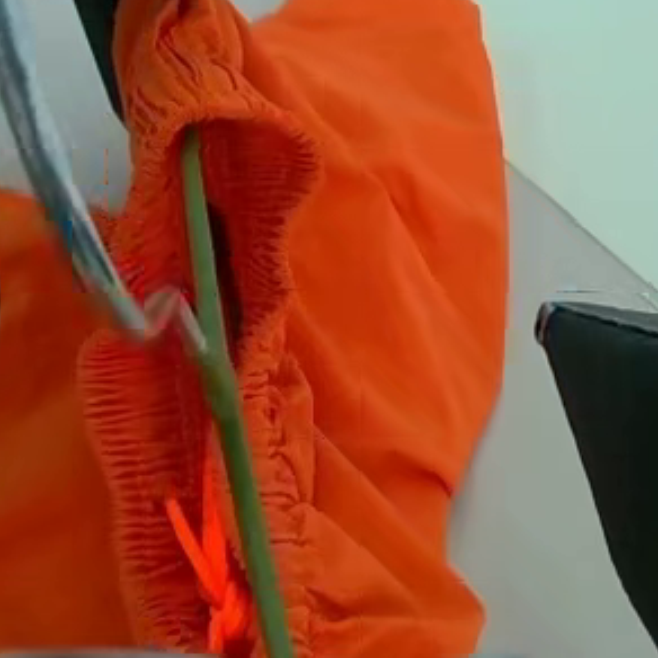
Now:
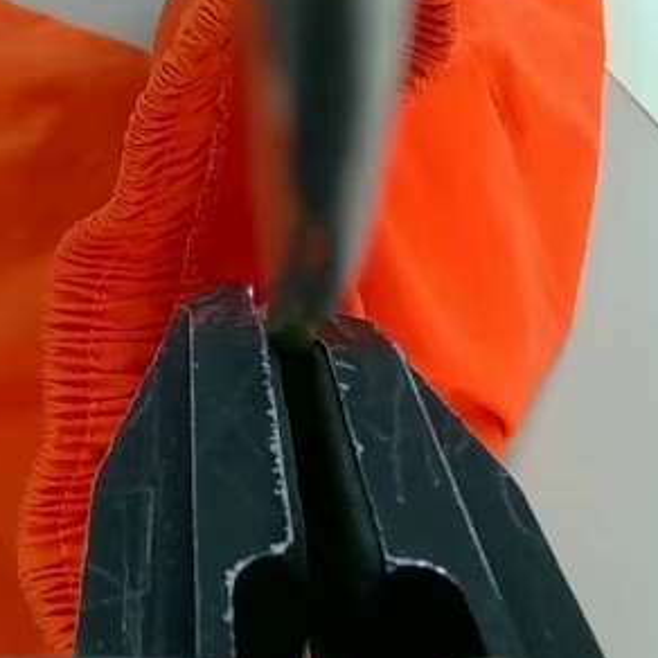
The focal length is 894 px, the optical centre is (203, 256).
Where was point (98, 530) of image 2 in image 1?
on the gripper
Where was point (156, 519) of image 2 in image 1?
on the gripper
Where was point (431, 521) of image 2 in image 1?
on the gripper
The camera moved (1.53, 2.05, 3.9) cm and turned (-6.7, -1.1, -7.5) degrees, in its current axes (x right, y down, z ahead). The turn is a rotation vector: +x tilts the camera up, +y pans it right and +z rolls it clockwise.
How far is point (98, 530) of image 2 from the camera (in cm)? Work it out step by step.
In image 1: it moves with the camera, so can't triangulate
Estimated depth ≈ 6.1 cm
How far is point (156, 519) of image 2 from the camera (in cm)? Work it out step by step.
In image 1: it moves with the camera, so can't triangulate
Estimated depth ≈ 6.1 cm
